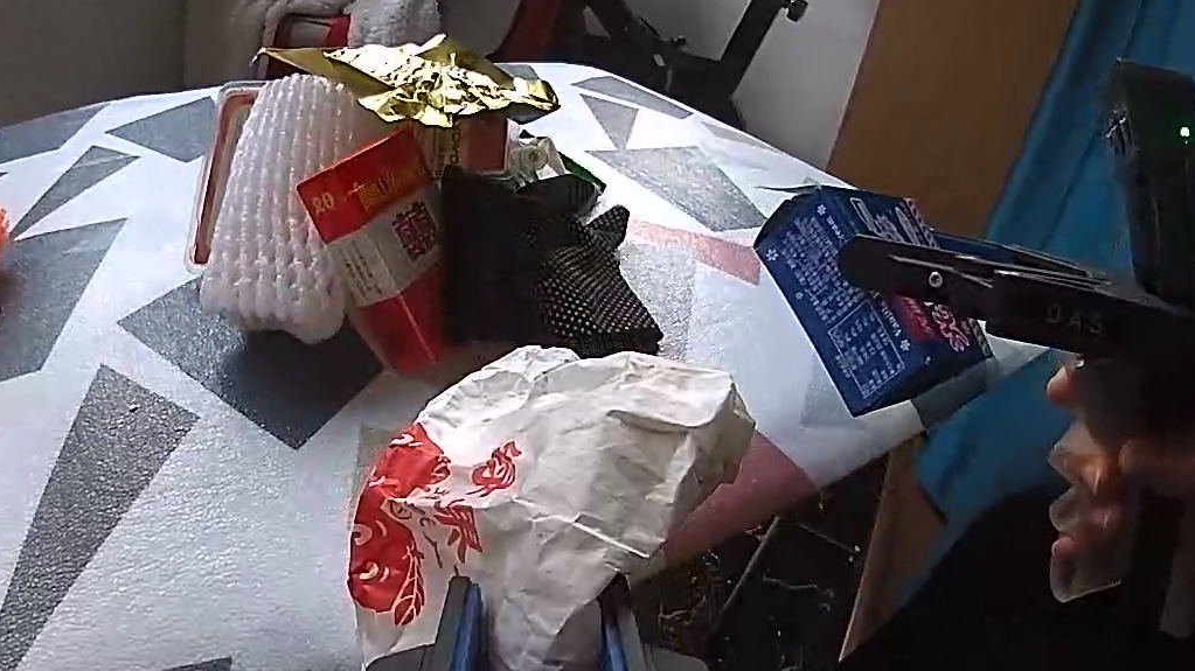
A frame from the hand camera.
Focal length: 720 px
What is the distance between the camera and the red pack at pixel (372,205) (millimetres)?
261 millimetres.
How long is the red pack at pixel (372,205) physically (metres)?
0.087 metres.
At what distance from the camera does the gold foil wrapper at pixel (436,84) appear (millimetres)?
301 millimetres.
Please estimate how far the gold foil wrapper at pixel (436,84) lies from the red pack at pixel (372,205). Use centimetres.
8.3 centimetres.
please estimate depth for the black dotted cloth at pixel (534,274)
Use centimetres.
32.5 centimetres.
